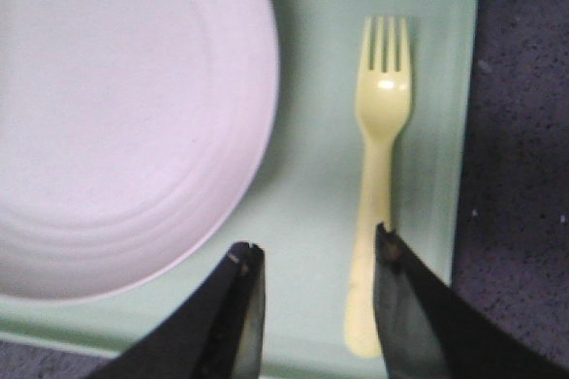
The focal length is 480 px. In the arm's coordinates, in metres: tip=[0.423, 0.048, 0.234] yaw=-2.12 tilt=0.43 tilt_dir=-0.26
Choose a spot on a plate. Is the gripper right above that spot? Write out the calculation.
Plate: at (139, 50)
Spot straight below the gripper: (348, 220)
Error right in the picture ≈ -0.101 m
Error up in the picture ≈ 0.087 m
Picture right, in the arm's axes = (cos(yaw), sin(yaw)) = (cos(-2.12), sin(-2.12)) = (-0.522, -0.853)
Picture up, in the arm's axes = (-sin(yaw), cos(yaw)) = (0.853, -0.522)
Move = error right × picture right + error up × picture up = -0.101 × (-0.522, -0.853) + 0.087 × (0.853, -0.522) = (0.127, 0.041) m
New position = tip + move = (0.423, 0.048) + (0.127, 0.041) = (0.550, 0.089) m
Length of the move = √(0.127² + 0.041²) = 0.133 m
Lined up (within 0.02 m)? 0.133 ≥ 0.02, so no
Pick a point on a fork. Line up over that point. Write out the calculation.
Fork: at (384, 75)
Spot straight below the gripper: (348, 220)
Error right in the picture ≈ 0.020 m
Error up in the picture ≈ 0.069 m
Picture right, in the arm's axes = (cos(yaw), sin(yaw)) = (cos(-2.12), sin(-2.12)) = (-0.522, -0.853)
Picture up, in the arm's axes = (-sin(yaw), cos(yaw)) = (0.853, -0.522)
Move = error right × picture right + error up × picture up = 0.020 × (-0.522, -0.853) + 0.069 × (0.853, -0.522) = (0.048, -0.053) m
New position = tip + move = (0.423, 0.048) + (0.048, -0.053) = (0.471, -0.005) m
Length of the move = √(0.048² + (-0.053)²) = 0.072 m
Already lined up (within 0.02 m)? 0.072 ≥ 0.02, so no
